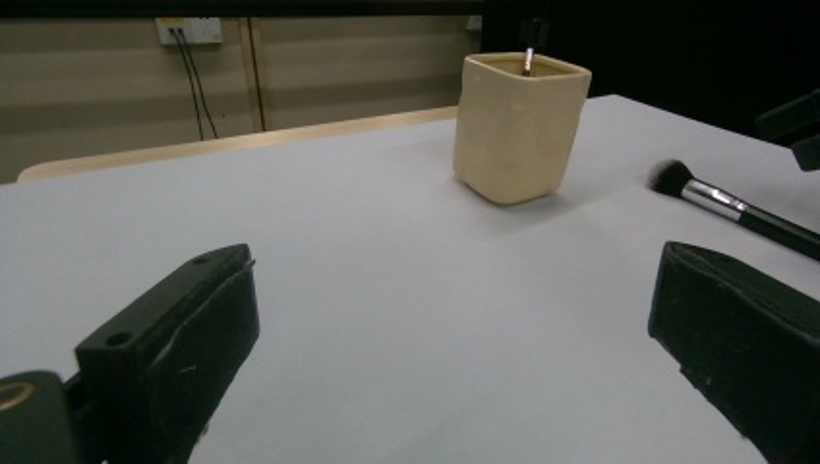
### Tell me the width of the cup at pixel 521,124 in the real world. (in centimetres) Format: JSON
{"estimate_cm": 9.8}

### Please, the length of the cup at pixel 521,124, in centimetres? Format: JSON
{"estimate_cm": 14.2}

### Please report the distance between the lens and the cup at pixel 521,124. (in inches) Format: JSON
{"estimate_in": 12.3}

